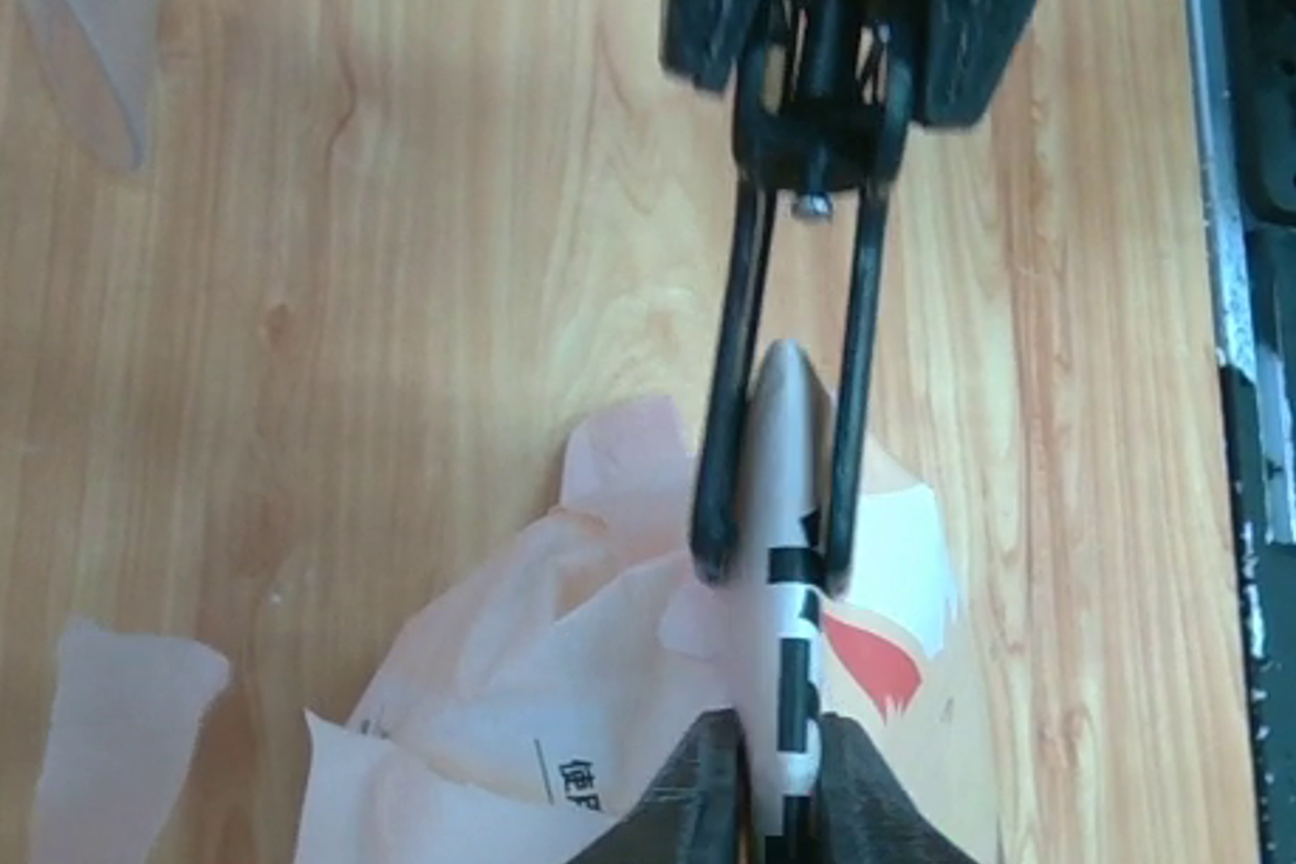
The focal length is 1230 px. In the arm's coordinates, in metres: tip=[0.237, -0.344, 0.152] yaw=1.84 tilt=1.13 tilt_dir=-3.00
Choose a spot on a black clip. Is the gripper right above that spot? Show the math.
Black clip: pixel (828, 63)
Going straight down, the gripper lands at: (775, 742)
Error right in the picture ≈ -0.011 m, after correcting for the viewing angle (in raw pixels, the point is right of the landing spot)
Error up in the picture ≈ 0.056 m
Picture right, in the arm's axes = (cos(yaw), sin(yaw)) = (cos(1.84), sin(1.84)) = (-0.266, 0.964)
Picture up, in the arm's axes = (-sin(yaw), cos(yaw)) = (-0.964, -0.266)
Move = error right × picture right + error up × picture up = -0.011 × (-0.266, 0.964) + 0.056 × (-0.964, -0.266) = (-0.051, -0.026) m
New position = tip + move = (0.237, -0.344) + (-0.051, -0.026) = (0.186, -0.370) m
Length of the move = √((-0.051)² + (-0.026)²) = 0.057 m
Lined up (within 0.02 m)? 0.057 ≥ 0.02, so no
